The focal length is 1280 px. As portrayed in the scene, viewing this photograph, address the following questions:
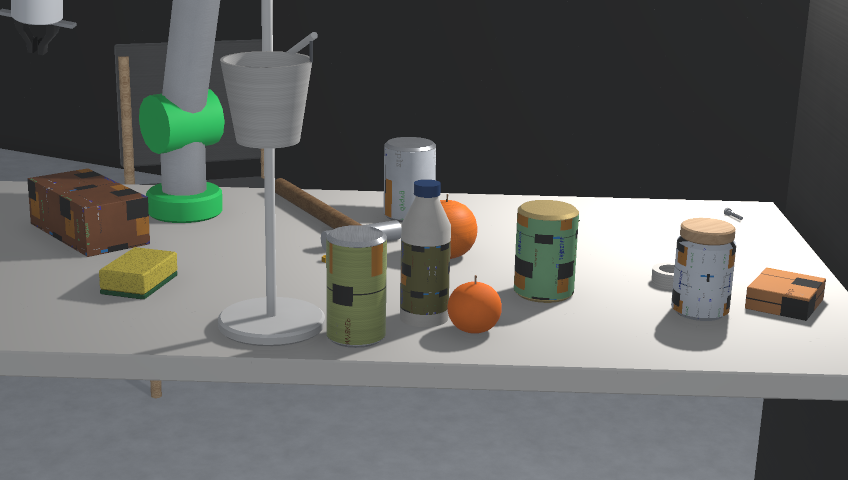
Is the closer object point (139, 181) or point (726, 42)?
point (726, 42)

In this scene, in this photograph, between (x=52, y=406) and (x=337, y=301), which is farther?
(x=52, y=406)

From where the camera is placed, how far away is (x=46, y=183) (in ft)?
5.733

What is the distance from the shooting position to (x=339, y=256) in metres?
1.372

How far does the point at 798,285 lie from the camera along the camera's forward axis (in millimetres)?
1543

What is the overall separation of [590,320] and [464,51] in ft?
10.416

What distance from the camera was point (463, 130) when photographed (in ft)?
15.306

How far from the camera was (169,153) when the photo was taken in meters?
1.803

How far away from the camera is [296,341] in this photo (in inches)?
55.45

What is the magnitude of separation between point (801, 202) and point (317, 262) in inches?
29.38

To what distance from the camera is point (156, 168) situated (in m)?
5.338

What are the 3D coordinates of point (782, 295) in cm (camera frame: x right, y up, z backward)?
(42.3, -6.6, -151.6)

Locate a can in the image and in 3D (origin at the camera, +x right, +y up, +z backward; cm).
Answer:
(546, 250), at (14.5, -1.2, -152.3)

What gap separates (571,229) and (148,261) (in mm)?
513

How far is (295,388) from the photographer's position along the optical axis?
3.397 m

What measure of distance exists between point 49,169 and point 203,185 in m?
3.771

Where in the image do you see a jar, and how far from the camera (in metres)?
[704,269], 1.478 metres

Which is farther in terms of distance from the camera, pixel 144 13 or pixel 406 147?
pixel 144 13

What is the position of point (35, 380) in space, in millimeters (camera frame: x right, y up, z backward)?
(-1031, -373, -3407)
